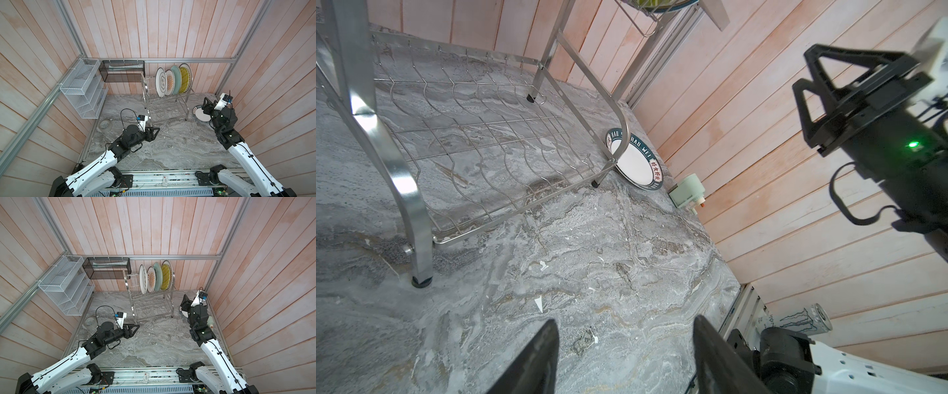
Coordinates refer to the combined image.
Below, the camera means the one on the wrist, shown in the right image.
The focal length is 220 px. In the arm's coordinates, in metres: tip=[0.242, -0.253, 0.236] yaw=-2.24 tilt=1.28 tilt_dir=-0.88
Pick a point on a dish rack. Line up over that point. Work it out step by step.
Dish rack: pixel (364, 112)
Where the gripper would land: (496, 387)
Gap right in the picture ≈ -0.155 m
Gap up in the picture ≈ 0.111 m
Picture right, in the arm's axes = (cos(yaw), sin(yaw)) = (cos(-2.24), sin(-2.24)) = (-0.620, -0.784)
Picture up, in the arm's axes = (-sin(yaw), cos(yaw)) = (0.784, -0.620)
Move = gap right · picture right + gap up · picture up = -0.155 · (-0.620, -0.784) + 0.111 · (0.784, -0.620) = (0.183, 0.053) m
Target = tip + move = (0.242, -0.253) + (0.183, 0.053) = (0.425, -0.200) m
Distance to move = √(0.183² + 0.053²) = 0.191 m
Already lined up (within 0.02 m)? 0.191 ≥ 0.02, so no
